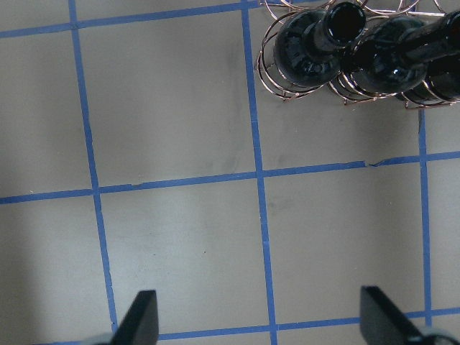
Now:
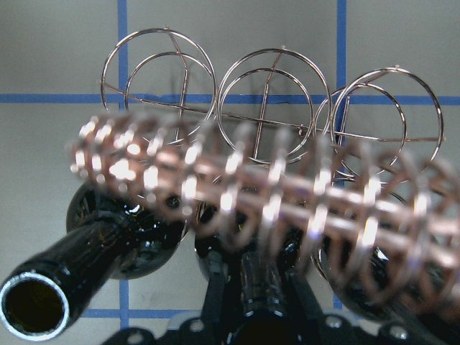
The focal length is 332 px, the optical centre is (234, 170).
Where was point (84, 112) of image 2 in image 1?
[216, 19]
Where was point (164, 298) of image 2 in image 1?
[289, 159]
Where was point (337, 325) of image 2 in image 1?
on the gripper
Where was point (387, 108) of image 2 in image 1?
out of view
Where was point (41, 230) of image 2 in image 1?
[191, 116]
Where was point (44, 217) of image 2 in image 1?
[192, 105]
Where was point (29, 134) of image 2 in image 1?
[175, 41]
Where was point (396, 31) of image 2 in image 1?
out of view
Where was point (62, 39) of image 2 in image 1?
out of view
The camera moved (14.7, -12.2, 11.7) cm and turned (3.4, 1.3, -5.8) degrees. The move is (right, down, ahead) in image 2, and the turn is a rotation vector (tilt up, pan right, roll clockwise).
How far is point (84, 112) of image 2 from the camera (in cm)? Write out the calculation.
Same point in image 1: (216, 19)
Lens distortion: small
Without the rotation = (216, 19) rotated by (-3.4, -1.3, 5.8) degrees = (223, 41)
Disparity in x = 223 - 84 = 139 px
Pixels from centre = 223 - 234 = -11 px
Depth = (focal length * move right - pixels from centre * move ahead) / disparity = (332 * 14.7 - (-11) * 11.7) / 139 = (4880.4 - (-128.7)) / 139 = 5009.1 / 139 = 36.0 cm
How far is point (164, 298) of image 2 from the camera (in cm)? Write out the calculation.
Same point in image 1: (289, 159)
Lens distortion: small
Without the rotation = (289, 159) rotated by (-3.4, -1.3, 5.8) degrees = (281, 184)
Disparity in x = 281 - 164 = 117 px
Pixels from centre = 281 - 234 = 47 px
Depth = (focal length * move right - pixels from centre * move ahead) / disparity = (332 * 14.7 - 47 * 11.7) / 117 = (4880.4 - 549.9) / 117 = 4330.5 / 117 = 37.0 cm
